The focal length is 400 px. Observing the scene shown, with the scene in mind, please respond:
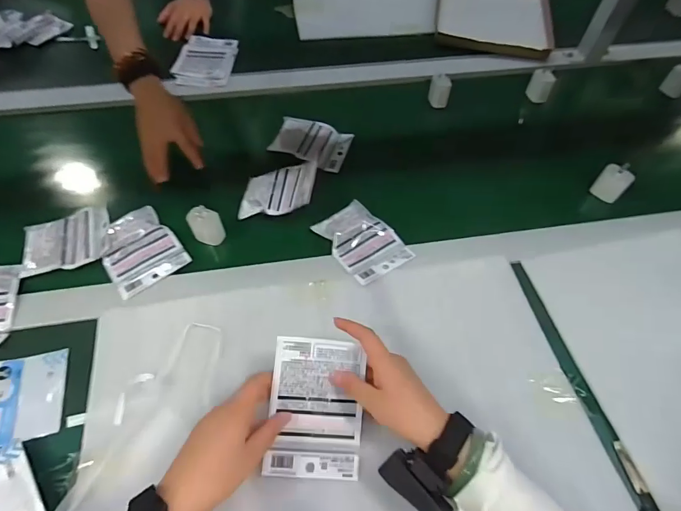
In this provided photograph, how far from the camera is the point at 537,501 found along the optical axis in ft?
1.124

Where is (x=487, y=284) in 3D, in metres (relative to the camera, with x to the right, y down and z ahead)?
(0.195, 0.038, 0.528)

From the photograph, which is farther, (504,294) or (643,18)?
(643,18)

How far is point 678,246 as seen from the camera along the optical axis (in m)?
0.574

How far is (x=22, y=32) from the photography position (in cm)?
83.9

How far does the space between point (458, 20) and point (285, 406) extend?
1075 mm

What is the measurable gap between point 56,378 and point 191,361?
0.523 ft

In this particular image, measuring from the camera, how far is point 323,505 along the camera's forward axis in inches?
15.84

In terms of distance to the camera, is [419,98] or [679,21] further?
[679,21]

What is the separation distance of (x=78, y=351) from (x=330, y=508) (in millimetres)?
352

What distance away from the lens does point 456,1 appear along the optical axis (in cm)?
103.3

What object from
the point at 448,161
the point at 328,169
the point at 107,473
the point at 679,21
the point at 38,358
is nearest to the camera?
the point at 107,473

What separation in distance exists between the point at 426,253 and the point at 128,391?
1.338 ft

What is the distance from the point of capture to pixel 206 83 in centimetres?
79.9

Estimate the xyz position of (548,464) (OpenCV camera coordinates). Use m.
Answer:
(0.217, 0.217, 0.415)

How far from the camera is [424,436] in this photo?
1.242 ft

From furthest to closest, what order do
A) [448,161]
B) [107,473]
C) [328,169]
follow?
[448,161] → [328,169] → [107,473]

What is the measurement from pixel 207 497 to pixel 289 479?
0.304 feet

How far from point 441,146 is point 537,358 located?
44.4 cm

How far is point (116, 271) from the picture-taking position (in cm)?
55.3

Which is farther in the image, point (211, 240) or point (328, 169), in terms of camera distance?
point (328, 169)

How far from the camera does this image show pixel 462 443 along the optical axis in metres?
0.365

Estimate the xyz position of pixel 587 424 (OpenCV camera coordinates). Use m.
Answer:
(0.268, 0.184, 0.432)
